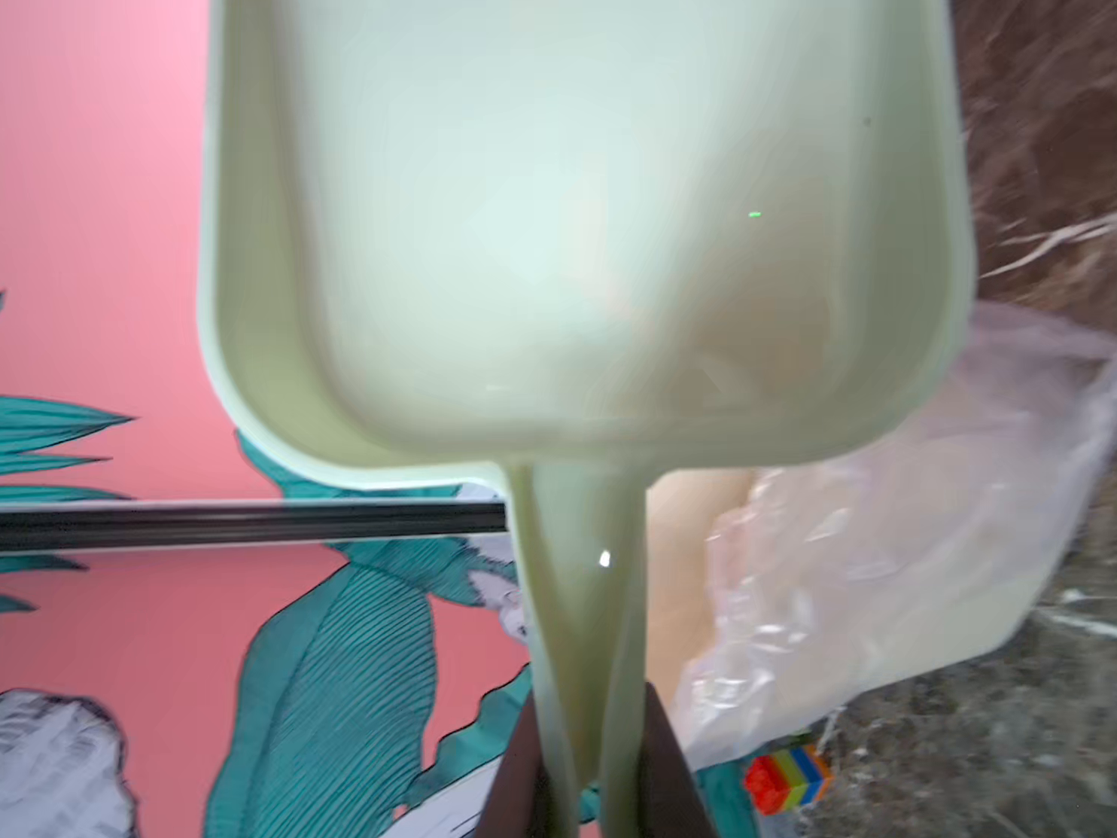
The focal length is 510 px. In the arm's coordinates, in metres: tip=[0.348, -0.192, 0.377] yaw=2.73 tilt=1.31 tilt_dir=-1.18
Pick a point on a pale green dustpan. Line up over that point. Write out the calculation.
Pale green dustpan: at (588, 233)
Spot straight below the gripper: right of the image
Error right in the image ≈ 0.013 m (measured parallel to the ground, though from here the point appears left of the landing spot)
Error up in the image ≈ 0.087 m
Image right, in the arm's axes = (cos(yaw), sin(yaw)) = (cos(2.73), sin(2.73)) = (-0.916, 0.400)
Image up, in the arm's axes = (-sin(yaw), cos(yaw)) = (-0.400, -0.916)
Move = error right × image right + error up × image up = 0.013 × (-0.916, 0.400) + 0.087 × (-0.400, -0.916) = (-0.047, -0.074) m
Target = tip + move = (0.348, -0.192) + (-0.047, -0.074) = (0.301, -0.266) m
Length of the move = √((-0.047)² + (-0.074)²) = 0.088 m
Lined up to begin with (within 0.02 m)? 0.088 ≥ 0.02, so no
